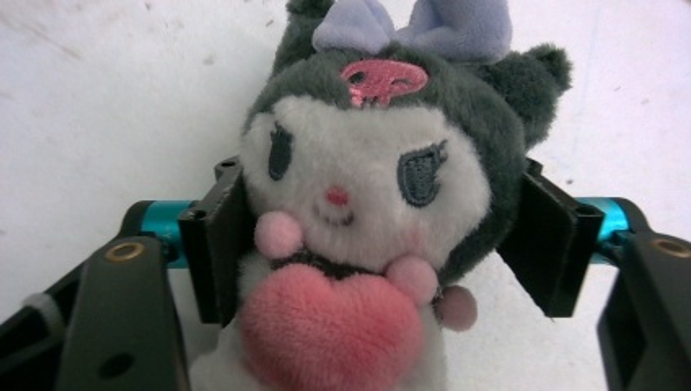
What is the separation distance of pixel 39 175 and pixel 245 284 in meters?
0.071

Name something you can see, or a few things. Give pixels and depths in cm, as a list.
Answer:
- plush toy [367,202]: 7.0 cm

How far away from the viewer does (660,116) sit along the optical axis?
0.205 m

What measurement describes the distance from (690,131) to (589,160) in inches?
3.67

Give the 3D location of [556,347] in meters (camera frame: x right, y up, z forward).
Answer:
(0.075, -0.054, 0.124)

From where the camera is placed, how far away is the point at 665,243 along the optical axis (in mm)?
67

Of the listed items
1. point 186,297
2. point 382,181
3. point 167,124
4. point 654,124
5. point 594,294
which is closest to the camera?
point 382,181

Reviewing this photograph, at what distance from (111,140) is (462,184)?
103 mm

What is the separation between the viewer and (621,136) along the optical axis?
0.187 m

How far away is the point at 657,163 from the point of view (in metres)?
0.185

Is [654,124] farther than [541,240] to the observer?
Yes

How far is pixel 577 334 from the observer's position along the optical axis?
129mm

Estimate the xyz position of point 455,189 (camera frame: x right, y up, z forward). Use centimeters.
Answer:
(2.3, 0.1, 7.3)

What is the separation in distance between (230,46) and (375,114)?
88 millimetres

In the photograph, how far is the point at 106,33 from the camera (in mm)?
122

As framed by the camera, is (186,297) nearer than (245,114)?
Yes

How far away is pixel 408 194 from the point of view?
0.071 metres

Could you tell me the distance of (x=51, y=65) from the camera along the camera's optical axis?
11.2cm
